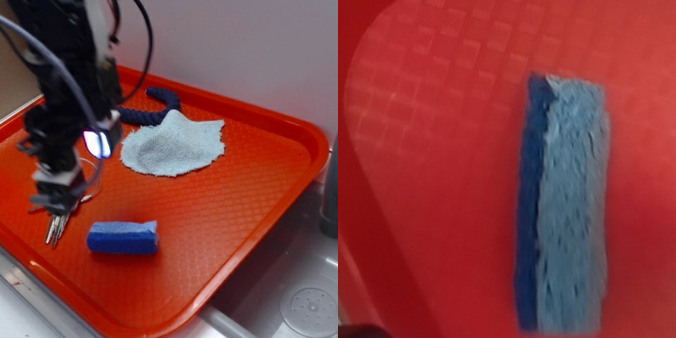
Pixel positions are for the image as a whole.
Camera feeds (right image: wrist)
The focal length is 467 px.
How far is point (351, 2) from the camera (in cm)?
14.5
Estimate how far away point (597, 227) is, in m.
0.130
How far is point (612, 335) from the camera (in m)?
0.146
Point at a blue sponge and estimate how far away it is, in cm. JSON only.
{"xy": [561, 203], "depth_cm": 11.9}
